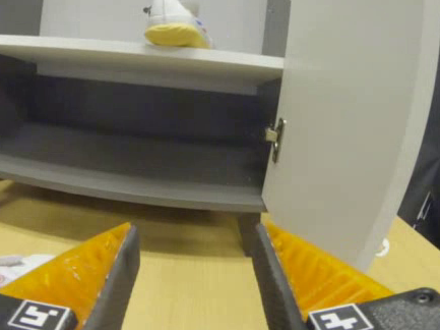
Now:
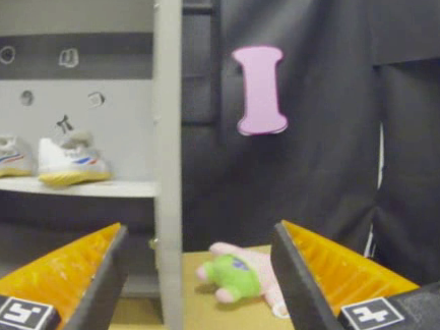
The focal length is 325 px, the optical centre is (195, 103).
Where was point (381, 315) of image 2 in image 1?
on the gripper
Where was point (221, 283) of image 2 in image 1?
hidden
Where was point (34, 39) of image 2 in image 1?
out of view
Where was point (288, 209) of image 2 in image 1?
hidden
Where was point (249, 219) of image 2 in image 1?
hidden
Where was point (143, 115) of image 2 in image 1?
[245, 11]
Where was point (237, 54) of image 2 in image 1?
out of view
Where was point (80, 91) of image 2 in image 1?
out of view
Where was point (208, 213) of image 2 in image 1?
hidden
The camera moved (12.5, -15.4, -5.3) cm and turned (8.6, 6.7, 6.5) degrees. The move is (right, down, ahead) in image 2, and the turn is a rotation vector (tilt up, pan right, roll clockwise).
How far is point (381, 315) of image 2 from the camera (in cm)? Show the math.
Same point in image 1: it moves with the camera, so can't triangulate
Depth ≈ 5.9 cm
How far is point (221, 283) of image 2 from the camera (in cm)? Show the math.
Same point in image 1: hidden, so can't triangulate
Depth ≈ 62.5 cm
